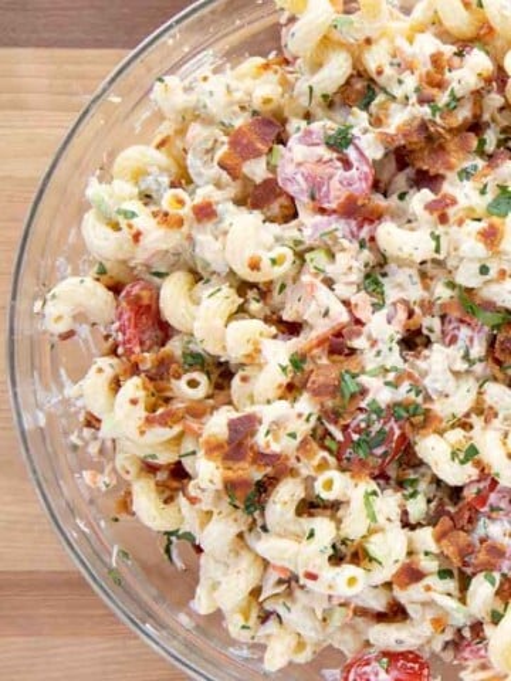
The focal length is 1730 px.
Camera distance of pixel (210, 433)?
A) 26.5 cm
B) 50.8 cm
B
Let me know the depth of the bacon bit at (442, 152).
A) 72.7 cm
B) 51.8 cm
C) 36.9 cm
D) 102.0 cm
B
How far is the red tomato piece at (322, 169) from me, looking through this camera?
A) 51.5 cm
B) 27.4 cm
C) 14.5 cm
A
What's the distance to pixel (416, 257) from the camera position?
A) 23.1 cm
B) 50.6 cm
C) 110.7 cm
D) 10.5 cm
B
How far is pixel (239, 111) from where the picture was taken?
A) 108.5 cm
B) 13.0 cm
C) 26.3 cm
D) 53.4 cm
D
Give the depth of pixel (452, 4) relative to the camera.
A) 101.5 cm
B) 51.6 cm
B
